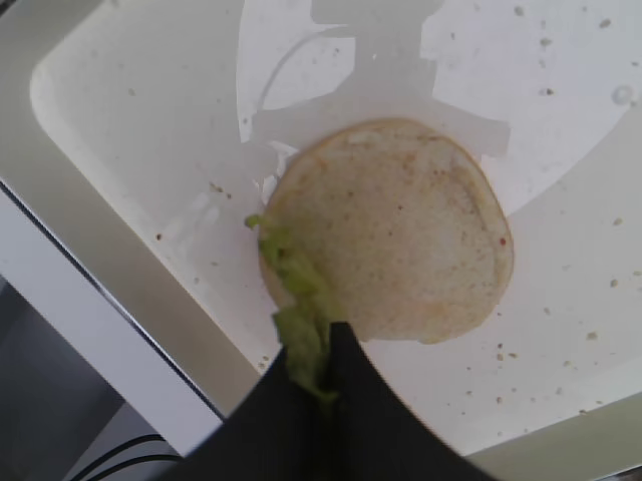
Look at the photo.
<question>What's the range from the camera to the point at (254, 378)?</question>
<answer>About 21.9 cm.</answer>
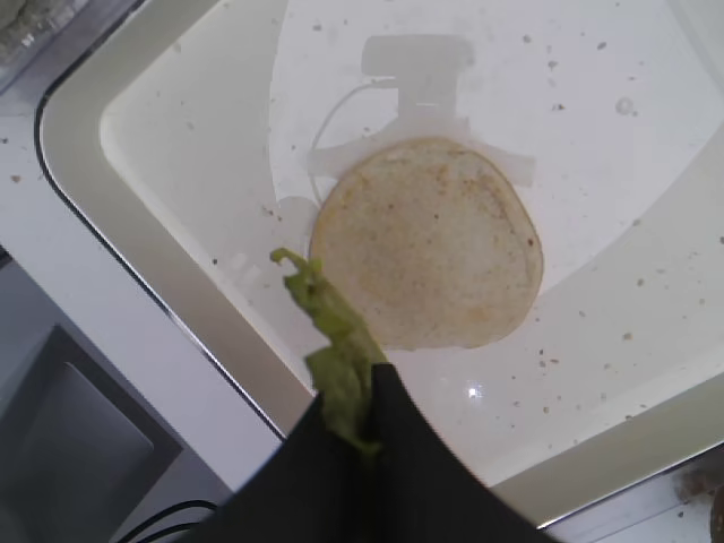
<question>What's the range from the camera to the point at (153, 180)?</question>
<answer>About 22.8 cm.</answer>
